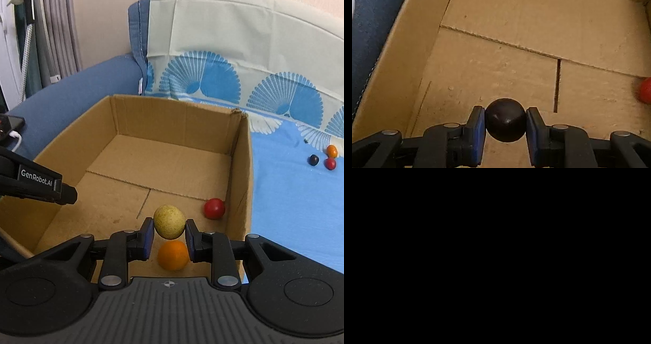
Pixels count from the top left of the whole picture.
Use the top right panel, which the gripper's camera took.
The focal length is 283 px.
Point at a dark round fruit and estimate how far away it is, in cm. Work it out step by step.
Pixel: (505, 120)
Opposite edges: (505, 97), (505, 142)
Size in pixels = 142 - 97 = 45 px
Actual size ≈ 2.3 cm
Depth = focal length · actual size / size in pixels = 283 · 2.3 / 45 = 14.5 cm
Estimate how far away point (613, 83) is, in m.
0.301
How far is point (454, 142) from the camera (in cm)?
9.9
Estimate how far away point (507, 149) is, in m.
0.239
